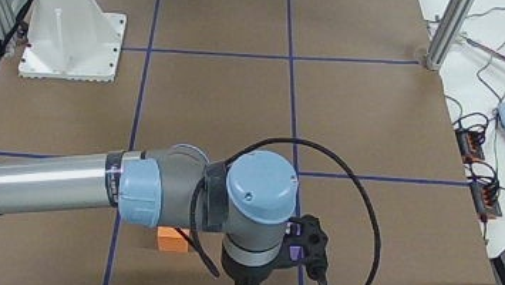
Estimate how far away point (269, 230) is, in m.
0.575
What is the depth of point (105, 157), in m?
0.713
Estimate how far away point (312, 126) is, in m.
1.318
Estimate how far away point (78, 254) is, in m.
1.112
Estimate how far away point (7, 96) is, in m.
1.368
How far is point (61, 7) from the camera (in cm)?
130.5
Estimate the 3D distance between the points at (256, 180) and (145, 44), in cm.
104.5
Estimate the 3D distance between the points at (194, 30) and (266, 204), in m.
1.094
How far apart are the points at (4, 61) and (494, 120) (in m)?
1.360
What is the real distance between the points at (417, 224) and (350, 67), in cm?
50.3
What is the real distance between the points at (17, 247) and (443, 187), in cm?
96.0
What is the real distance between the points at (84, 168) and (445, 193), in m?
0.876
